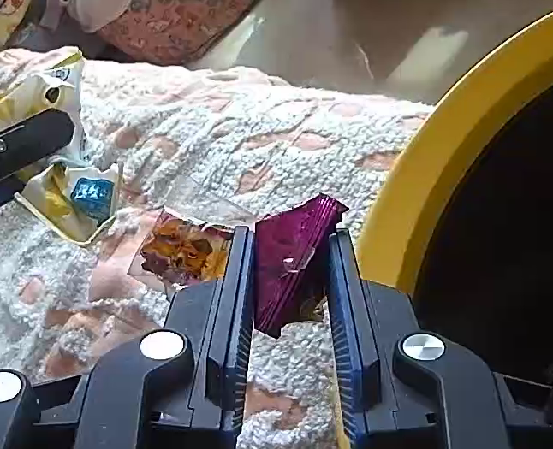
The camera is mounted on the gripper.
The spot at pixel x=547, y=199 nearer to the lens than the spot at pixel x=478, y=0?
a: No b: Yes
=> b
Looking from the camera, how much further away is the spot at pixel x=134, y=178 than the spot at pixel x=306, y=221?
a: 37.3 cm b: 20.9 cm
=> b
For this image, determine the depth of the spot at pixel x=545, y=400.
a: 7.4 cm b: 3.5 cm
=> a
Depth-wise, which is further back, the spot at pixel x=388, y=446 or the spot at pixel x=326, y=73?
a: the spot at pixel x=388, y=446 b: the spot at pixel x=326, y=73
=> b
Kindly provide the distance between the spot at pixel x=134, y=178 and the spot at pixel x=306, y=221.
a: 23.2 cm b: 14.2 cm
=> a
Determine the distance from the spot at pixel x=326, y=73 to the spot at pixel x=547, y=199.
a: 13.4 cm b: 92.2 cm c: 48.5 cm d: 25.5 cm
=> b
